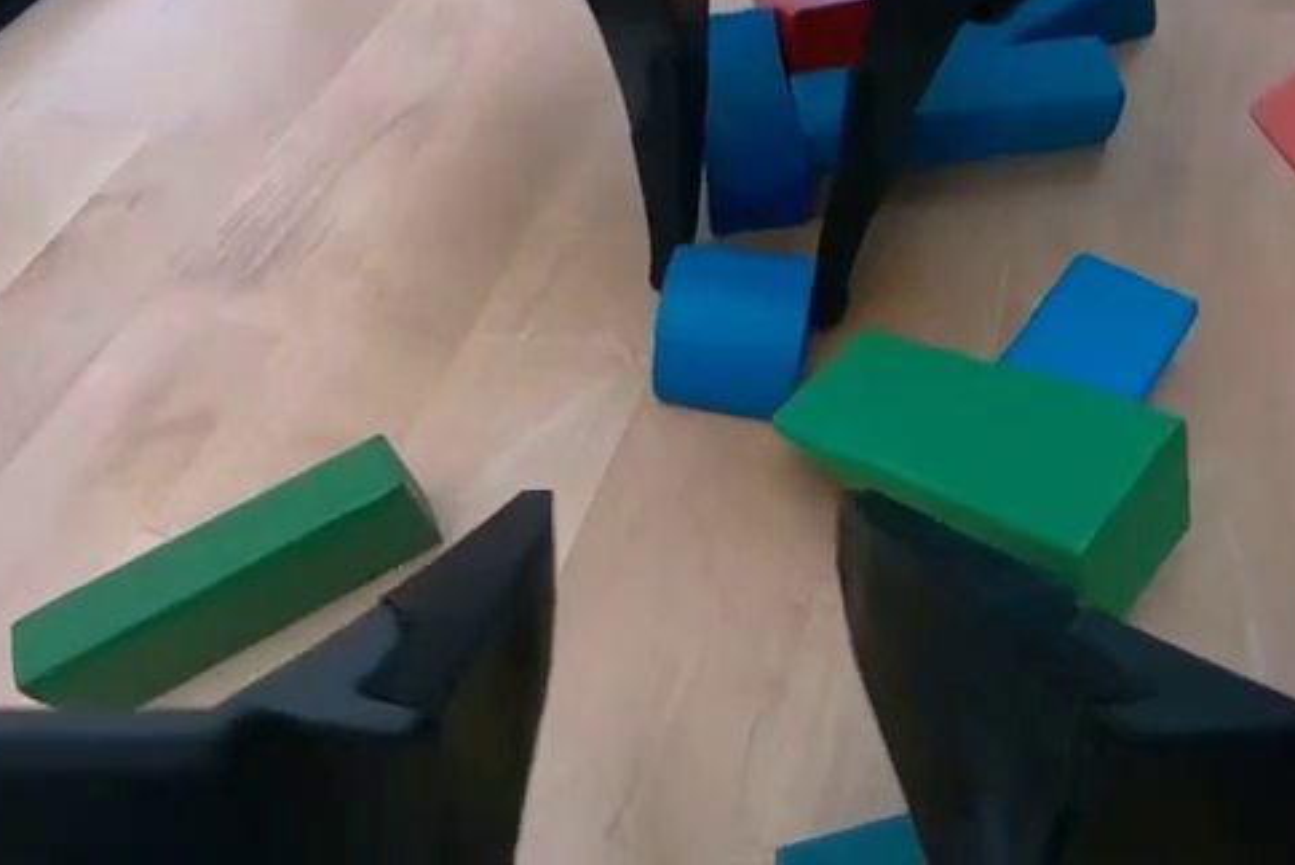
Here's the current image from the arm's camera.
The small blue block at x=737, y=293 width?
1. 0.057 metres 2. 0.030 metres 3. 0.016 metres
2
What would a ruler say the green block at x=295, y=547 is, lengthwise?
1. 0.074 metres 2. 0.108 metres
1
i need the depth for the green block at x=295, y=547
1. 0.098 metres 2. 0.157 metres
2
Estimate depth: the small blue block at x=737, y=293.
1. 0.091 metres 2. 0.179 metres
2
